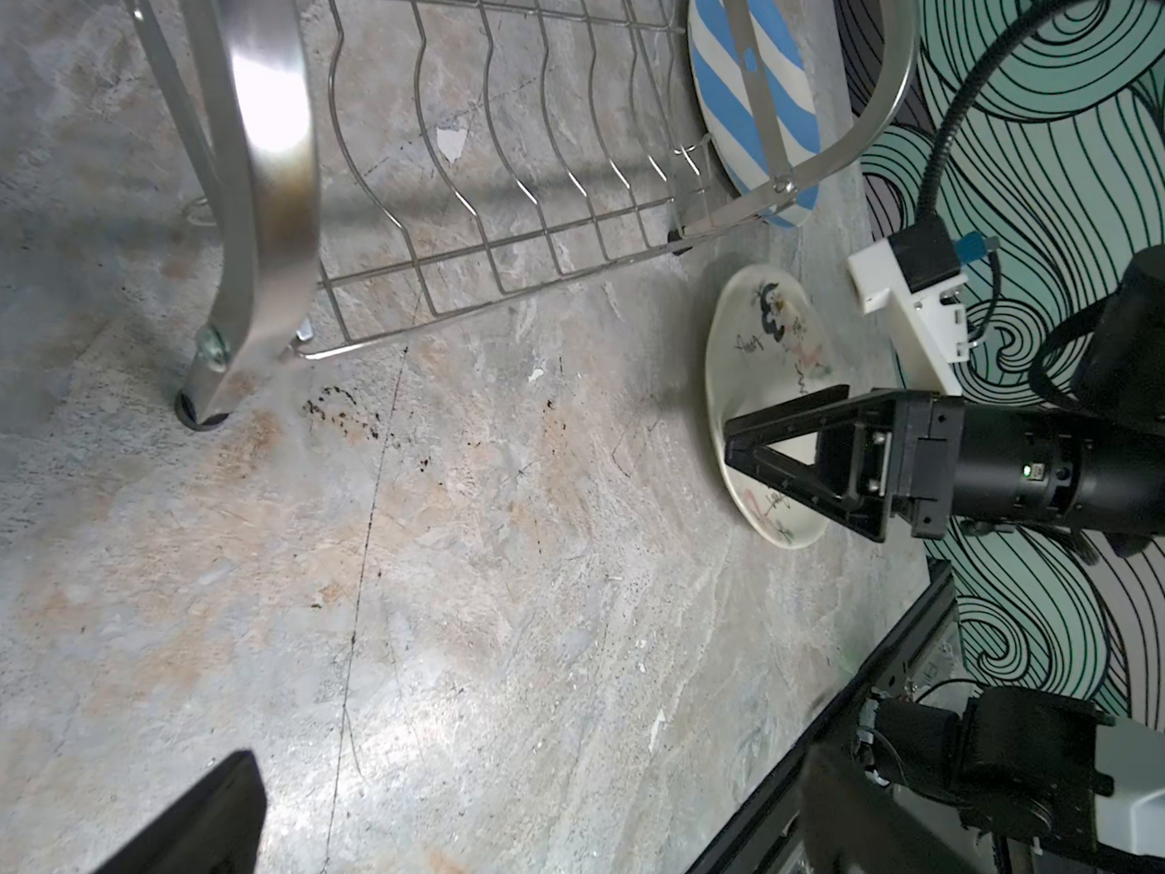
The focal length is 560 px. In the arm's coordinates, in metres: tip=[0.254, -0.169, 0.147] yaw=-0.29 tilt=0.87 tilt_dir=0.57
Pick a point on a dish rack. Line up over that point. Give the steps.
Dish rack: at (457, 151)
Spot straight below the gripper: (292, 653)
Error right in the picture ≈ 0.064 m
Error up in the picture ≈ 0.213 m
Picture right, in the arm's axes = (cos(yaw), sin(yaw)) = (cos(-0.29), sin(-0.29)) = (0.958, -0.286)
Picture up, in the arm's axes = (-sin(yaw), cos(yaw)) = (0.286, 0.958)
Move = error right · picture right + error up · picture up = 0.064 · (0.958, -0.286) + 0.213 · (0.286, 0.958) = (0.122, 0.186) m
Target = tip + move = (0.254, -0.169) + (0.122, 0.186) = (0.376, 0.017) m
Distance to move = √(0.122² + 0.186²) = 0.222 m
Lined up before the move (within 0.02 m)? 0.222 ≥ 0.02, so no
